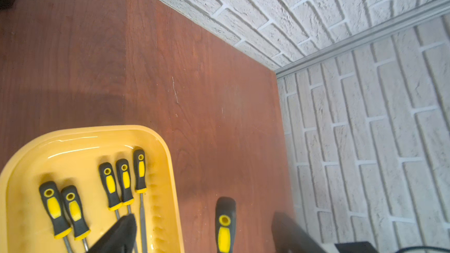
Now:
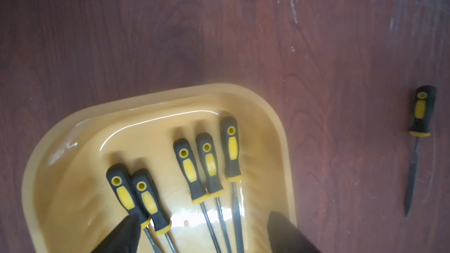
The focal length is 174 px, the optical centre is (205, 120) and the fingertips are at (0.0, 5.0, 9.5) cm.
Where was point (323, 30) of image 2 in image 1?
[191, 108]
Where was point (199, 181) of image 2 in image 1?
[116, 193]
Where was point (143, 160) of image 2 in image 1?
[72, 179]
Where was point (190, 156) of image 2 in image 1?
[111, 174]
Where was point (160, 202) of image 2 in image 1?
[82, 211]
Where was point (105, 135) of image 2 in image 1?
[44, 158]
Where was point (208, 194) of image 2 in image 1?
[122, 203]
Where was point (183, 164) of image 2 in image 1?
[106, 179]
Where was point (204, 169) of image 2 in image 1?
[120, 184]
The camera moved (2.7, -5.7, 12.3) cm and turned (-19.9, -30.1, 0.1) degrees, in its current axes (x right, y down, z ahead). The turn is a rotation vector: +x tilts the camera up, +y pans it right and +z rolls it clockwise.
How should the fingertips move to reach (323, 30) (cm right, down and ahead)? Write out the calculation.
In image 1: (191, 108)
Lens distortion: small
With the camera's turn undone = (191, 108) rotated by (19.9, 30.1, -0.1) degrees = (293, 36)
Shift in x = 293 - 323 = -30 px
Pixels from centre = 293 - 205 = 88 px
Depth = (focal length · move right - pixels from centre · move ahead) / shift = (174 · 2.7 - 88 · 12.3) / (-30) = (469.8 - 1082.4) / (-30) = -612.6 / (-30) = 20.4 cm
Right of the camera ≈ 13.9 cm
Down from the camera ≈ -9.9 cm
Offset = (right, down, depth) - fingertips = (13.9, -9.9, 20.4) - (0.0, 5.0, 9.5) = (13.9, -14.9, 10.9) cm
Is that point where the fingertips would close? no
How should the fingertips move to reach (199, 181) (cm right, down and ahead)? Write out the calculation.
In image 1: (116, 193)
Lens distortion: small
With the camera's turn undone = (116, 193) rotated by (19.9, 30.1, -0.1) degrees = (217, 124)
Shift in y = 124 - 181 = -57 px
Pixels from centre = 124 - 120 = 4 px
Depth = (focal length · move down - pixels from centre · move ahead) / shift = (174 · (-5.7) - 4 · 12.3) / (-57) = (-991.8 - 49.2) / (-57) = -1041 / (-57) = 18.3 cm
Right of the camera ≈ -0.6 cm
Down from the camera ≈ 6.0 cm
Offset = (right, down, depth) - fingertips = (-0.6, 6.0, 18.3) - (0.0, 5.0, 9.5) = (-0.6, 1.0, 8.8) cm
Is that point where the fingertips would close? no
